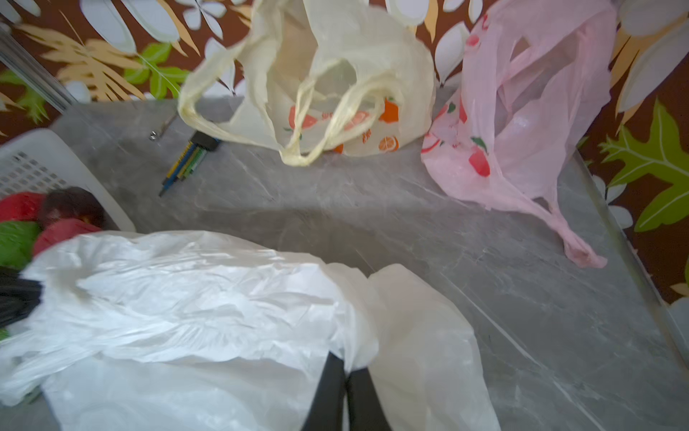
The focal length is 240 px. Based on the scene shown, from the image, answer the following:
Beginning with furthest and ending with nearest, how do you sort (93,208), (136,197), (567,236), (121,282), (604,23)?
(136,197)
(93,208)
(604,23)
(567,236)
(121,282)

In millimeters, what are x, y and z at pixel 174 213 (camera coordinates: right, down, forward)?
(-291, -2, 418)

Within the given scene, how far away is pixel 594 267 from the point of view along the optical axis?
0.943 feet

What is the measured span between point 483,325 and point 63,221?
572 mm

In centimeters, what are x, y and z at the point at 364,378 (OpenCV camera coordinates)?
(0.7, 4.5, 7.2)

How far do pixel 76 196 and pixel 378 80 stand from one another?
1.557 feet

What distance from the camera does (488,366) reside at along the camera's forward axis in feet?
0.889

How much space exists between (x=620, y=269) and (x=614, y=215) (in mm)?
143

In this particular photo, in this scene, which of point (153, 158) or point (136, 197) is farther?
point (153, 158)

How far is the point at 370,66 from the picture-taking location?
0.251 metres

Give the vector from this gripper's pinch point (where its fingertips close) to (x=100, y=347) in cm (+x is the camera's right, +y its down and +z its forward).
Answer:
(-13.9, 2.0, 4.3)

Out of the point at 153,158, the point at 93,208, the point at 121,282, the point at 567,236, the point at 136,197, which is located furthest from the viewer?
the point at 153,158

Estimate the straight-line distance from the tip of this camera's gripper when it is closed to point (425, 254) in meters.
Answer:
0.273

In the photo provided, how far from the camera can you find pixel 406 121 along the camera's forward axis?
0.342 meters

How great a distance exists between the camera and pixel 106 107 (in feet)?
1.989

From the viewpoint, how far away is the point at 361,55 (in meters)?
0.256

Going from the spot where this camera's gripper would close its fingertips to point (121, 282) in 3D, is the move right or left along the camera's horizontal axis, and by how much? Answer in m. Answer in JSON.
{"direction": "left", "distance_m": 0.124}

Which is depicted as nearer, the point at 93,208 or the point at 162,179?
the point at 93,208

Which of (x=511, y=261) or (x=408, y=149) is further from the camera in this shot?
(x=408, y=149)

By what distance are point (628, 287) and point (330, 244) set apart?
0.380m

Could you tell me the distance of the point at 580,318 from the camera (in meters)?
0.286

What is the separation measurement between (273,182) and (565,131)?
43.8 cm

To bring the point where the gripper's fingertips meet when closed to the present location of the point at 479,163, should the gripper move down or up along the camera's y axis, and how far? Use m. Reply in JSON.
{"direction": "up", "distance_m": 0.114}

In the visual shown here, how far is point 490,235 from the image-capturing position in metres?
0.347

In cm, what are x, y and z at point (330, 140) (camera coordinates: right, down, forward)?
(-1.2, -7.1, 25.0)

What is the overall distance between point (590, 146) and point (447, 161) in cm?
33.0

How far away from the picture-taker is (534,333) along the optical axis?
283mm
